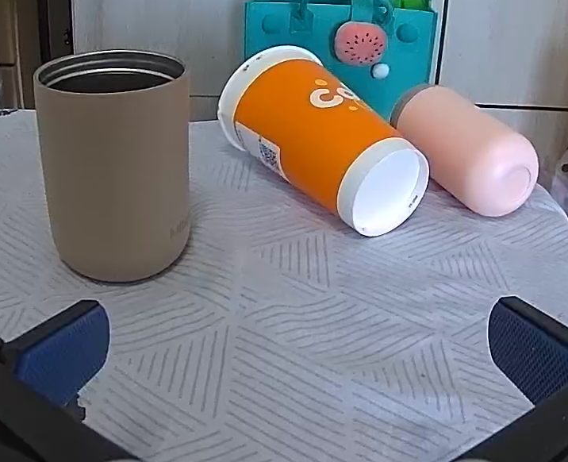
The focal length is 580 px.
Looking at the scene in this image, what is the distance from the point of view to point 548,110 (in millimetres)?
1157

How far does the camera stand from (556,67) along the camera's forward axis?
1.111m

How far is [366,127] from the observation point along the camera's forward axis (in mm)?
331

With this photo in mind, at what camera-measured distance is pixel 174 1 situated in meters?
0.984

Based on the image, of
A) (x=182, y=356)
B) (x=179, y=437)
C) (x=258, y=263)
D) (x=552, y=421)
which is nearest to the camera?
(x=552, y=421)

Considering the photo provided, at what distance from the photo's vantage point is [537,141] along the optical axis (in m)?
1.191

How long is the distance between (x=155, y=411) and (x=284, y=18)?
0.717m

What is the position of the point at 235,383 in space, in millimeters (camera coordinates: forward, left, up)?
(238, 20, -63)

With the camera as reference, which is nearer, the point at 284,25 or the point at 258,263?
the point at 258,263

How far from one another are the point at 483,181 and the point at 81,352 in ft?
0.963

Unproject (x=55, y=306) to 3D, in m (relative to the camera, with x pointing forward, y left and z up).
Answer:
(0.266, 0.108, -0.037)

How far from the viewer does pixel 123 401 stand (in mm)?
222

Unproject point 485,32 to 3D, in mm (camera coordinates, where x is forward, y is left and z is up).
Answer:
(1058, -395, 382)

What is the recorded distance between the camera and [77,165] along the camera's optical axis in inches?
9.87

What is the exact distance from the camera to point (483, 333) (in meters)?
0.273

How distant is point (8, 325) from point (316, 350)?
142mm

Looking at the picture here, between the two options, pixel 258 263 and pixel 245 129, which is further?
pixel 245 129

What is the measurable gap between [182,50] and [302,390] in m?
0.908

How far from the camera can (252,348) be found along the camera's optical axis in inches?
10.08

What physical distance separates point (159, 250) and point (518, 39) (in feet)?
3.356

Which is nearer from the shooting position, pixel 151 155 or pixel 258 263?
pixel 151 155

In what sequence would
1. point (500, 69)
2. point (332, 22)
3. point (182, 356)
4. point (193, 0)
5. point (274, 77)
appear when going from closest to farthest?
point (182, 356)
point (274, 77)
point (332, 22)
point (193, 0)
point (500, 69)

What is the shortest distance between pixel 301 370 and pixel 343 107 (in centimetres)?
16.7
